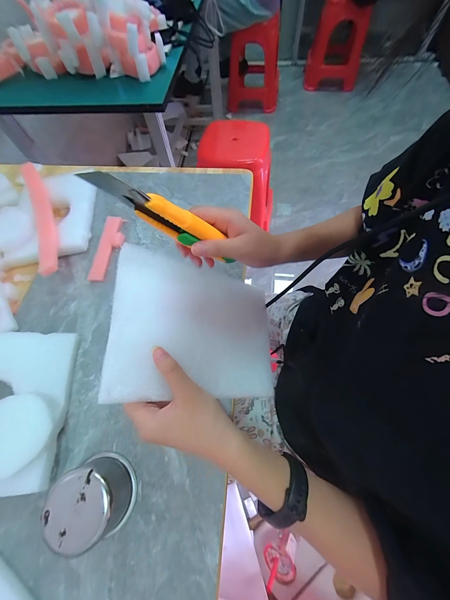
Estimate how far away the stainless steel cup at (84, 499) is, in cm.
24.0
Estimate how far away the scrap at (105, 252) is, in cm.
39.4
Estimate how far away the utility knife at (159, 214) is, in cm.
20.8
